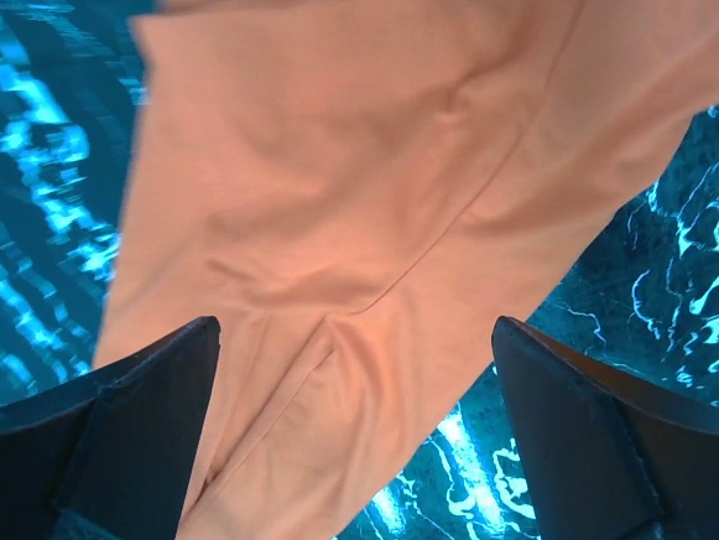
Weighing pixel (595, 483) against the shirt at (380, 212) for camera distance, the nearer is pixel (595, 483).
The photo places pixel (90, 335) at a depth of 0.348 m.
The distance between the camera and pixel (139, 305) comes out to 0.315 m.
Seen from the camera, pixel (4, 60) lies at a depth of 0.257 m.
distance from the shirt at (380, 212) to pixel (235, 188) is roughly 0.077 m
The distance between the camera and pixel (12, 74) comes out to 0.260 m.
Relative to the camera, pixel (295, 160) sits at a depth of 0.237 m.
